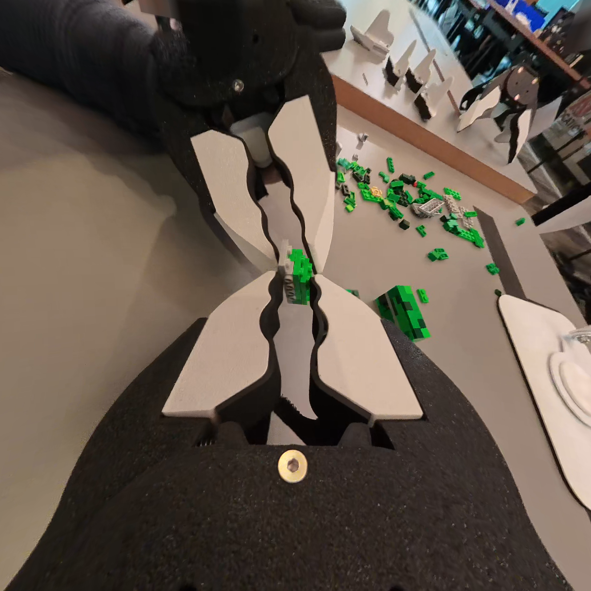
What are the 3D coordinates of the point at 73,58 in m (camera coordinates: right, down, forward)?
(-0.167, -0.179, 0.187)

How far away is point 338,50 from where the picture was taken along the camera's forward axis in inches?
17.24

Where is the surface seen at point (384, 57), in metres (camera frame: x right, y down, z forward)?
(0.189, -0.504, 0.524)

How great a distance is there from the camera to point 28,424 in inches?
4.69

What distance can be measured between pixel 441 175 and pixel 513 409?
1.253ft

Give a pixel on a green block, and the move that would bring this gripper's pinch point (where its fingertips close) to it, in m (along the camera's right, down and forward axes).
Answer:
[403,311], offset (0.091, 0.024, 0.067)

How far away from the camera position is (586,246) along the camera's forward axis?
8.979 ft

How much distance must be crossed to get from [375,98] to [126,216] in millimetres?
423

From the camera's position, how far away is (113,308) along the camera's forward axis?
155 mm

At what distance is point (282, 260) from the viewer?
12.5cm

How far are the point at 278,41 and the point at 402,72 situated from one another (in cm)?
47.8

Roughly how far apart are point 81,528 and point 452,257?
1.285ft

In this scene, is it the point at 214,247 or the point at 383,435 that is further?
the point at 214,247

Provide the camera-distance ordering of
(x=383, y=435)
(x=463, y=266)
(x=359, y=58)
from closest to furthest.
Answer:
(x=383, y=435)
(x=463, y=266)
(x=359, y=58)

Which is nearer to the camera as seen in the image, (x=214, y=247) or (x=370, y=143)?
(x=214, y=247)

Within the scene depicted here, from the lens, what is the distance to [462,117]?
1.651 feet

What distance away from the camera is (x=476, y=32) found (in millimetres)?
3032

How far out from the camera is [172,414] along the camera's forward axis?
62 millimetres
